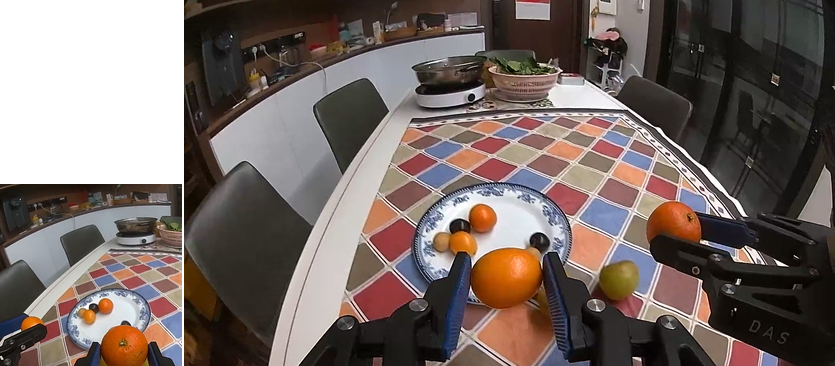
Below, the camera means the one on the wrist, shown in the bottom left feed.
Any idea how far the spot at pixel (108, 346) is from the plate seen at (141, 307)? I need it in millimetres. 273 mm
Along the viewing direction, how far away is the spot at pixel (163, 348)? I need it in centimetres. 23.2 cm
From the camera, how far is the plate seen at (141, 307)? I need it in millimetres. 341 mm
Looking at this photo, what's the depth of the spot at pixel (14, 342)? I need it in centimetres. 10.9 cm
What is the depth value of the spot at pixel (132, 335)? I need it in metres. 0.096 m
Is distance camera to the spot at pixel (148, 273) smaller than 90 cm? yes
